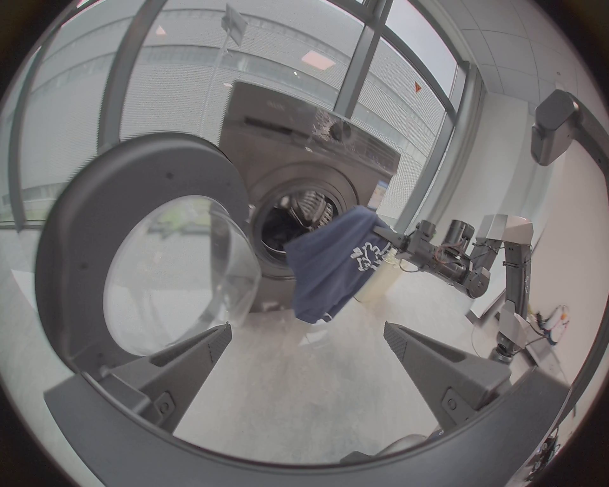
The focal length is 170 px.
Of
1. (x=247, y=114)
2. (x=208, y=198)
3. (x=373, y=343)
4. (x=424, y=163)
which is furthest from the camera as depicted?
(x=424, y=163)

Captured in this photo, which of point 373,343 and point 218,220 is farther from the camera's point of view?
point 373,343

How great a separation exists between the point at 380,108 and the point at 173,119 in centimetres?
155.4

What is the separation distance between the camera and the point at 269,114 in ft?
1.027

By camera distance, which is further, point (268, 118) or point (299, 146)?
point (299, 146)

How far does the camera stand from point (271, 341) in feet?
2.089

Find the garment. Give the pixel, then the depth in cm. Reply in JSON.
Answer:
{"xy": [333, 260], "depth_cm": 35.6}

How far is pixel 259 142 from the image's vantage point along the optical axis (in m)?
0.352

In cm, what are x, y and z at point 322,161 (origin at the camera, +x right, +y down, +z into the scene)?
(5.1, -23.0, 43.5)

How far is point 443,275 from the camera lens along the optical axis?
10.89 inches

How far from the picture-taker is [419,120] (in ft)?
4.228

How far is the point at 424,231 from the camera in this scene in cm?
29.1

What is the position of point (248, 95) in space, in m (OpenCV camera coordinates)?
(-0.123, -0.326, 0.276)

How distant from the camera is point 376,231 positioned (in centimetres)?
32.8

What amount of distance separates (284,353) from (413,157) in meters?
2.191

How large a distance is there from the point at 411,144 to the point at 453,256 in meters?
1.845

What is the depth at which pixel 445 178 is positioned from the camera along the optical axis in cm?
156.0

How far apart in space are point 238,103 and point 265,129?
89 millimetres
